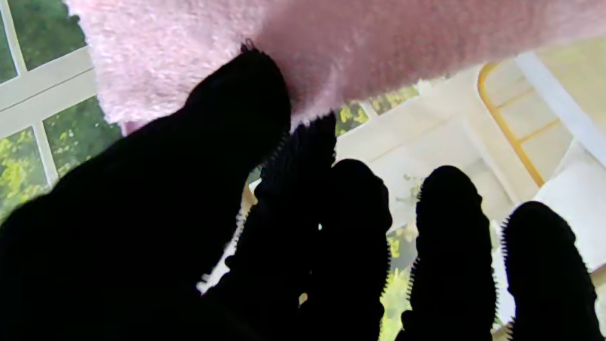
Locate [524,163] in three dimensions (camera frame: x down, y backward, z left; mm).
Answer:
(-10, -553, -289)

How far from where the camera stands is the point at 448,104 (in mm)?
565

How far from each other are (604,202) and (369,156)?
0.937ft

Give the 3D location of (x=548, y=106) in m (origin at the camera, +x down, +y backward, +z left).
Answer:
(-0.086, -0.558, -0.327)

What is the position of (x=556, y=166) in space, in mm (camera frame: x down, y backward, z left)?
(-6, -550, -329)

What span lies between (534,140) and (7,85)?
741 mm

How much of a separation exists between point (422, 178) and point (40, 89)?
54.7 centimetres

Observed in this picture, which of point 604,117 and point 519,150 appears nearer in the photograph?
point 604,117

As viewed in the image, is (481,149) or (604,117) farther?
(481,149)

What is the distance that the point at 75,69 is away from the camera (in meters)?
0.57

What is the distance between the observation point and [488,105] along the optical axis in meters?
0.57

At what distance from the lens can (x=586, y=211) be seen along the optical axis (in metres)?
0.53

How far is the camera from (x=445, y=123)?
55.9 cm

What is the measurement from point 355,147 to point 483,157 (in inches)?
6.61

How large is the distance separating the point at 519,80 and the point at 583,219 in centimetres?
19.5

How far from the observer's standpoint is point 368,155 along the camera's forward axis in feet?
1.79

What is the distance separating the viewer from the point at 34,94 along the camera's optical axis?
56.3 cm

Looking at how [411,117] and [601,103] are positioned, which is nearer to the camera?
[601,103]

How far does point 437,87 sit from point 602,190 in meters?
0.23

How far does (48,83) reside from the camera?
22.33 inches

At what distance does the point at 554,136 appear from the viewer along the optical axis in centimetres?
55.5
